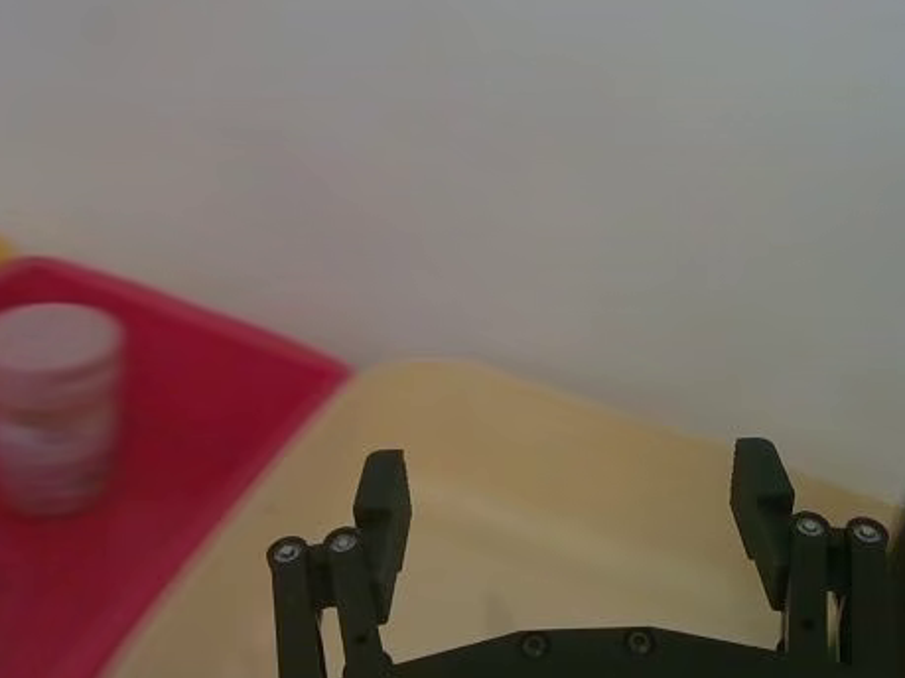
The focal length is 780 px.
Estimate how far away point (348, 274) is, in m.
0.453
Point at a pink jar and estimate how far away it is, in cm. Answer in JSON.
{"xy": [48, 357], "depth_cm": 29.7}
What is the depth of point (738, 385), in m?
0.418
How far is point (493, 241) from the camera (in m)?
0.418
